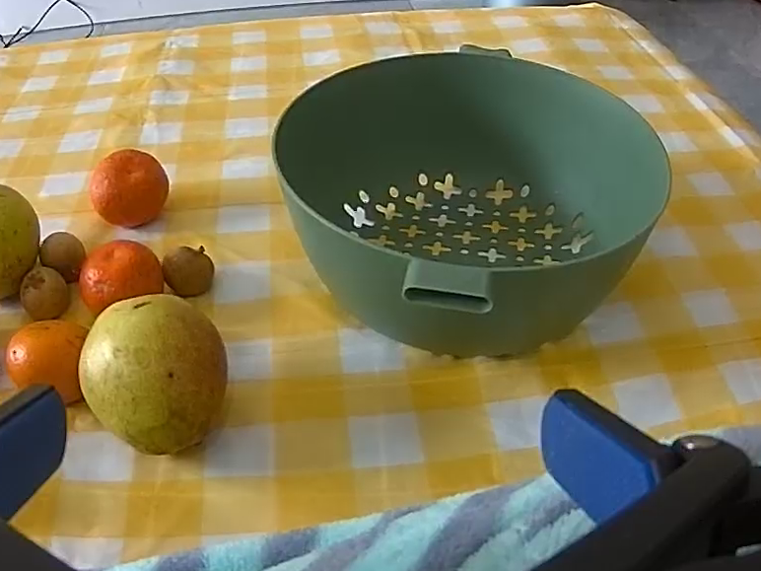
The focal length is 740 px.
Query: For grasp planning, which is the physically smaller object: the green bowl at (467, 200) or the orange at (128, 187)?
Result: The orange
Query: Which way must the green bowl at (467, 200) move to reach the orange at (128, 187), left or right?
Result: Left
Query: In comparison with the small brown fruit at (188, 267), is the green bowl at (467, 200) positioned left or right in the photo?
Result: Right
